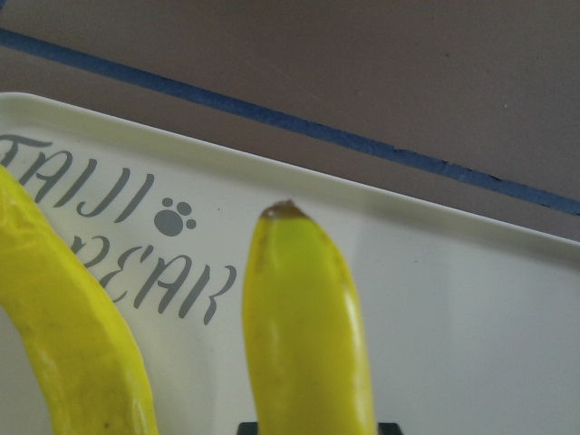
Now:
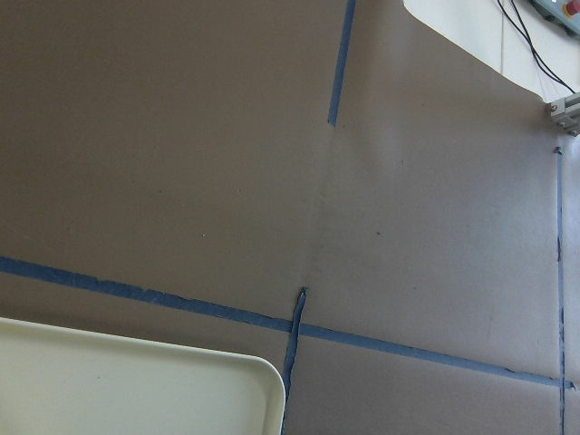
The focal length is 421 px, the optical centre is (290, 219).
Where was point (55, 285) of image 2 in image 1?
[351, 151]
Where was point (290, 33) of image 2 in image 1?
out of view
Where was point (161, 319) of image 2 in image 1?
[475, 201]
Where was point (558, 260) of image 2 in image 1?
out of view
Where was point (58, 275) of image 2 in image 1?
[353, 141]
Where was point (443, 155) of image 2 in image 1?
out of view
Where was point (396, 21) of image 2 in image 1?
out of view
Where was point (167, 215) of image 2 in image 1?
[459, 81]
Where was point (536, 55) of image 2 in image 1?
out of view
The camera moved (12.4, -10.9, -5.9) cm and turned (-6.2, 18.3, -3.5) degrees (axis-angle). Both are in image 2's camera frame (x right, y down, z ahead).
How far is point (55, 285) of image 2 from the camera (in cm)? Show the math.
In image 1: (351, 151)
Lens distortion: small
Corrected for the turn = (351, 151) rotated by (6.2, -18.3, 3.5) degrees = (221, 102)
Shift in y = 102 − 285 = -183 px
Pixels from centre = 102 − 219 = -117 px
Depth = (focal length × move down − pixels from centre × move ahead) / shift = (421 × (-10.9) − (-117) × (-5.9)) / (-183) = (-4588.9 − 690.3) / (-183) = -5279.2 / (-183) = 28.8 cm
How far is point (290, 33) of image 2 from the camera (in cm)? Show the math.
In image 1: out of view, so can't triangulate
Depth by eye ≈ 42.8 cm
